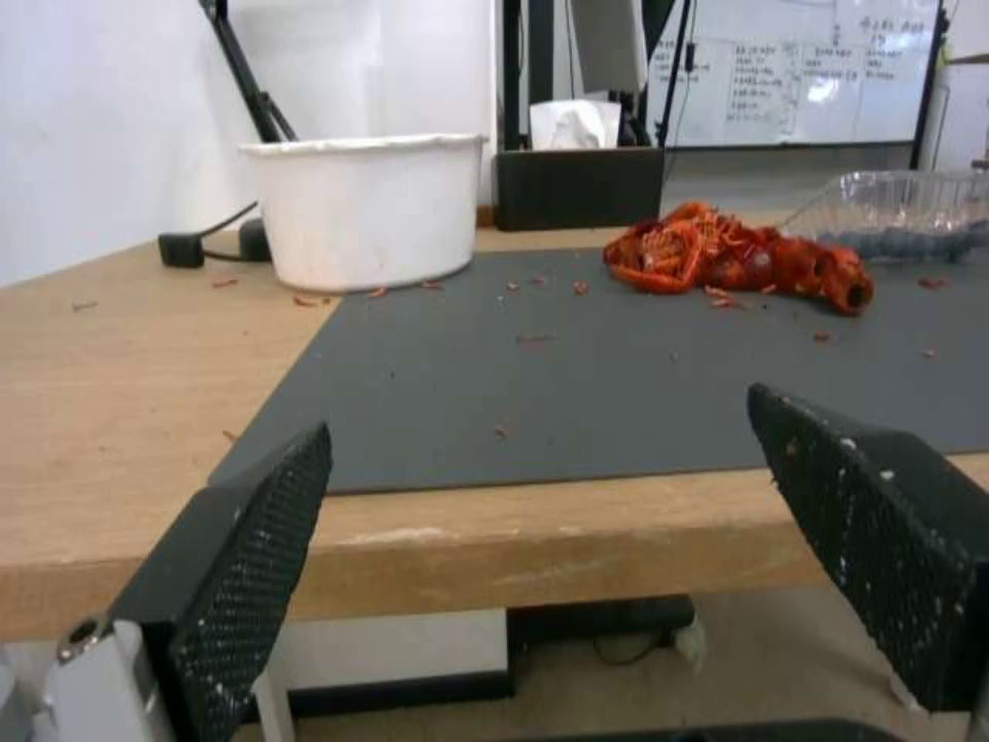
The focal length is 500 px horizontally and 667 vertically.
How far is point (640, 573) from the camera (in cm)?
17.2
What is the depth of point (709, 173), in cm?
270.1
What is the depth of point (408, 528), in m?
0.17
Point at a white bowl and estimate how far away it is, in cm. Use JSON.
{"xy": [362, 214], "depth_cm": 38.8}
